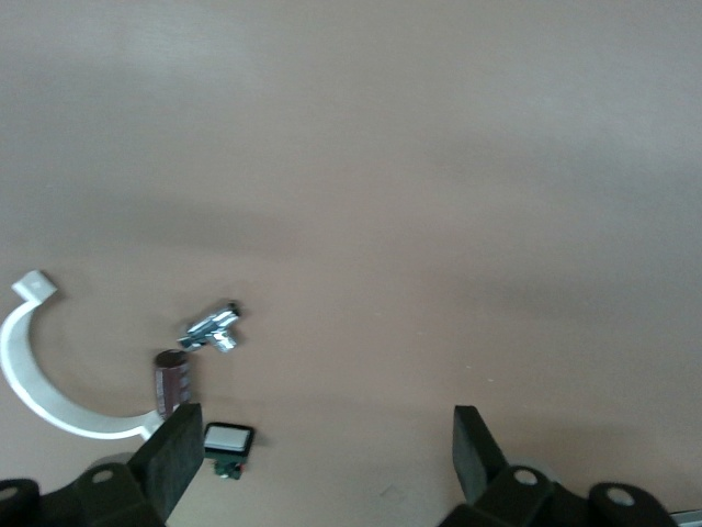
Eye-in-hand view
Query: how much left or right till im lined up with the brown cylinder seen at column 171, row 378
Answer in a sentence.
Result: Compared with the fingertips, the brown cylinder seen at column 171, row 378 sits off to the side by 6.2 inches left.
Query: Is the white curved clip seen at column 25, row 378 sitting left or right of the fingertips? Answer in a sentence.
Result: To line up with the white curved clip seen at column 25, row 378, the gripper must shift left.
Query: How far ahead of the fingertips is the brown cylinder seen at column 171, row 378, measured along the gripper's pointing direction? Answer in a sentence.
Result: Counting only the direction the gripper points, the brown cylinder seen at column 171, row 378 is ahead of the jaw tips by 8.7 inches.
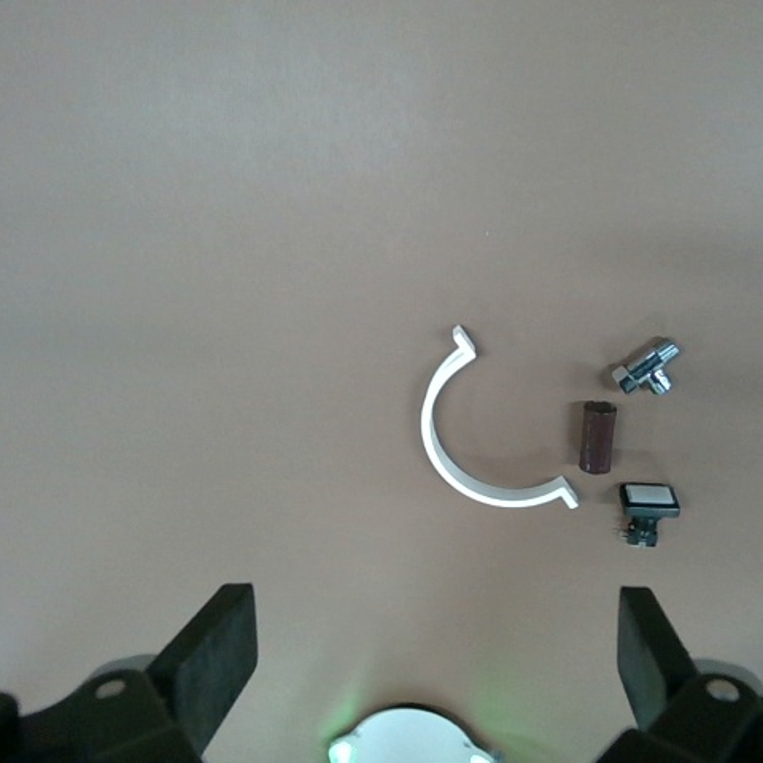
Query: how much left or right till im lined up with the white curved clip seen at column 496, row 496
Answer in a sentence.
Result: Compared with the fingertips, the white curved clip seen at column 496, row 496 sits off to the side by 1.2 inches right.
Query: Is the brown cylinder seen at column 600, row 414 sitting left or right of the fingertips? Answer in a sentence.
Result: To line up with the brown cylinder seen at column 600, row 414, the gripper must shift right.
Query: How far ahead of the fingertips is the white curved clip seen at column 496, row 496, measured along the gripper's pointing direction? Answer in a sentence.
Result: Counting only the direction the gripper points, the white curved clip seen at column 496, row 496 is ahead of the jaw tips by 16.2 inches.
